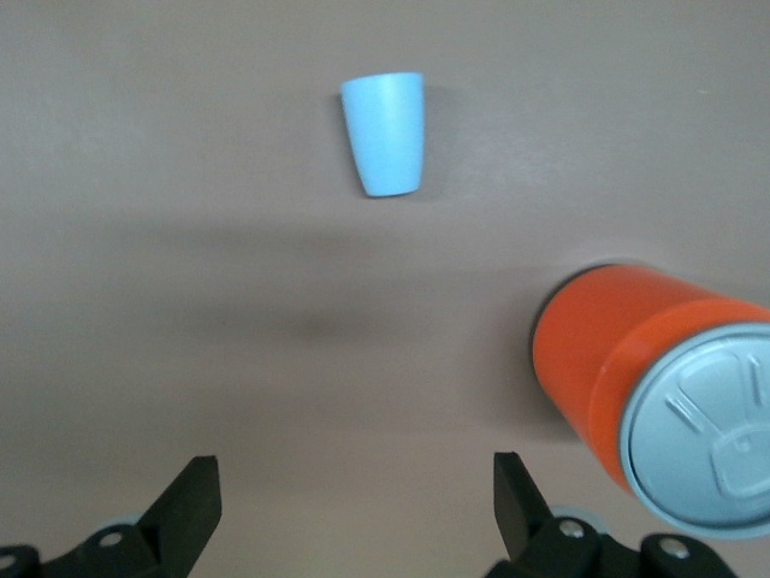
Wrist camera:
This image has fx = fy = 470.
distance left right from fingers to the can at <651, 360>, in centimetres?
19.9 right

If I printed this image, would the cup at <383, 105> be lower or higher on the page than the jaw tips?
higher

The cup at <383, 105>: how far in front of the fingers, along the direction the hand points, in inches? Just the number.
10.9

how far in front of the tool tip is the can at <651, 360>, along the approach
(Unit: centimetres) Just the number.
16.1

